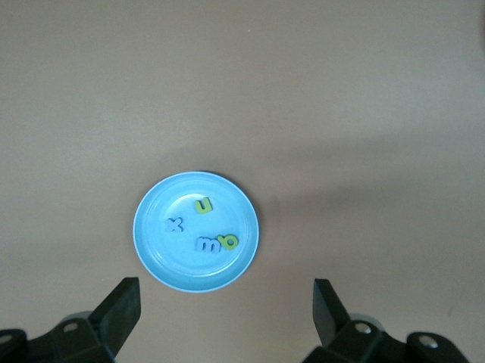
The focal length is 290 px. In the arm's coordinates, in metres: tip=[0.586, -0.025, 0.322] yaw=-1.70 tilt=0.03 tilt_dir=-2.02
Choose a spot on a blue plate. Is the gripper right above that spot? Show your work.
Blue plate: pixel (195, 228)
Going straight down, the gripper lands at: (232, 203)
Offset right in the image ≈ -0.062 m
Offset up in the image ≈ -0.041 m
Image right, in the arm's axes = (cos(yaw), sin(yaw)) = (cos(-1.70), sin(-1.70)) = (-0.129, -0.992)
Image up, in the arm's axes = (-sin(yaw), cos(yaw)) = (0.992, -0.129)
Move = offset right × image right + offset up × image up = -0.062 × (-0.129, -0.992) + (-0.041) × (0.992, -0.129) = (-0.033, 0.067) m
Target = tip + move = (0.586, -0.025) + (-0.033, 0.067) = (0.553, 0.042) m
Length of the move = √((-0.033)² + 0.067²) = 0.075 m
Lined up (within 0.02 m)? 0.075 ≥ 0.02, so no
